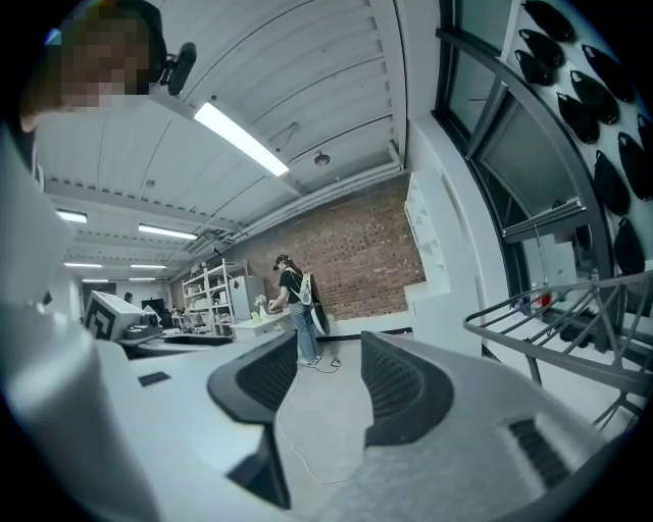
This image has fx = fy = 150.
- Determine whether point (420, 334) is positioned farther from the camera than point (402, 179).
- no
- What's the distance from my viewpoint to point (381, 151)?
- 2.17m
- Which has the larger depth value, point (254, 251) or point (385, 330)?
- point (254, 251)
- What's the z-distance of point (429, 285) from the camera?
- 1.69m
